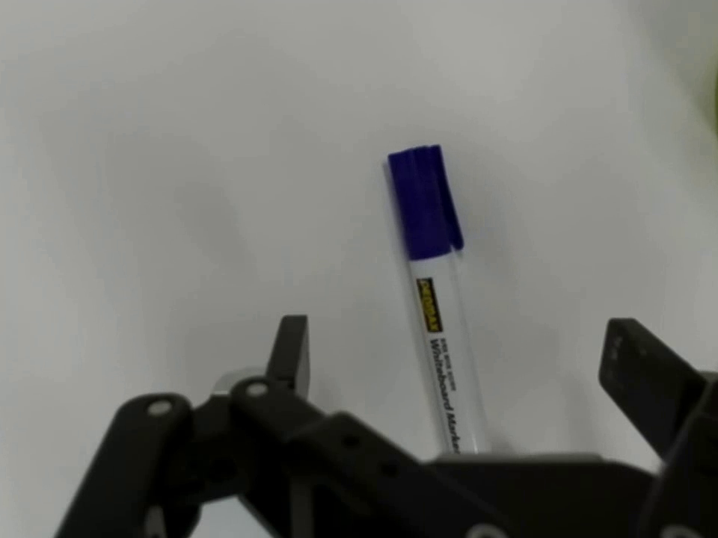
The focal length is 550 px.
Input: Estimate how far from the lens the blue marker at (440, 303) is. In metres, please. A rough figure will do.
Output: 0.19
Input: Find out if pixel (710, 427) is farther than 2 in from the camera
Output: yes
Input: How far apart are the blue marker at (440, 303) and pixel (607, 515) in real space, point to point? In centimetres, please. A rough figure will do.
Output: 11
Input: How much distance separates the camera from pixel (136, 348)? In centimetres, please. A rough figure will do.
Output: 21
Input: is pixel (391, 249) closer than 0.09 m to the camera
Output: no
